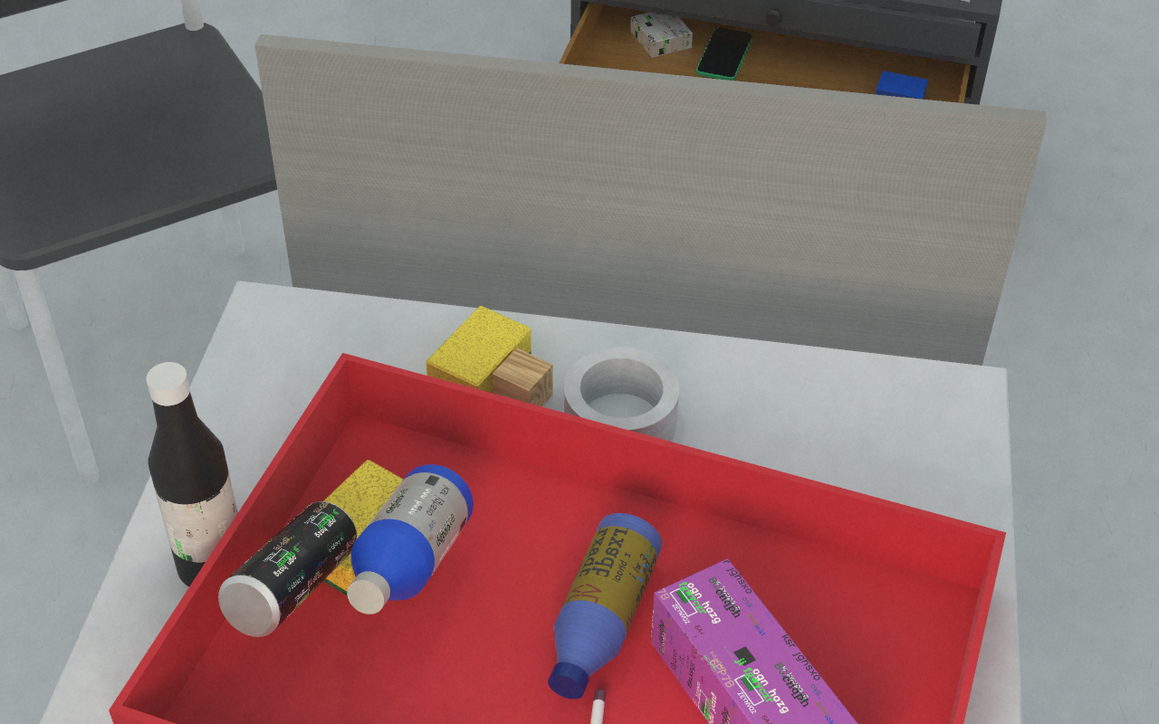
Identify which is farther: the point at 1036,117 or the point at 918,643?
the point at 1036,117

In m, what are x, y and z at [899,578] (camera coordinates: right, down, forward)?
(0.274, 0.185, 1.391)

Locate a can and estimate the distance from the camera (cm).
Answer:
[287,569], 124.6 cm

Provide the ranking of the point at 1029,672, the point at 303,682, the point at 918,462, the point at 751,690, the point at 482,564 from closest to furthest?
the point at 751,690, the point at 303,682, the point at 482,564, the point at 918,462, the point at 1029,672

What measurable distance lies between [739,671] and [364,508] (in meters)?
0.358

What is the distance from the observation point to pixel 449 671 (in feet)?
4.332

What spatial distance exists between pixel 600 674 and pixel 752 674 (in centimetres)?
14.2

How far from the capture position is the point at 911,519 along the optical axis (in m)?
1.354

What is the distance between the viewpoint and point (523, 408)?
1.429 meters

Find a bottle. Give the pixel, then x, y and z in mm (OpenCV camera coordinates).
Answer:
(602, 600), at (18, 191, 1303)

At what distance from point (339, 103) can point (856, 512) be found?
2.297ft

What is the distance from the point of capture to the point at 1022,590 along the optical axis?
233.0cm

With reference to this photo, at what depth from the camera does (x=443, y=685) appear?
1.311 m

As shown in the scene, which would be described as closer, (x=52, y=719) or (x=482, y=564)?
(x=52, y=719)

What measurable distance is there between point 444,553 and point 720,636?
0.756ft

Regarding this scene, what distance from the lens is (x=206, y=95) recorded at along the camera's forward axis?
93.42 inches

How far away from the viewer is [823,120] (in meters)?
1.612

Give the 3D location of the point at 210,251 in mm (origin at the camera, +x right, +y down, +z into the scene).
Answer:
(-640, -192, 2824)

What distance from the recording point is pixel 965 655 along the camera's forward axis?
51.82 inches
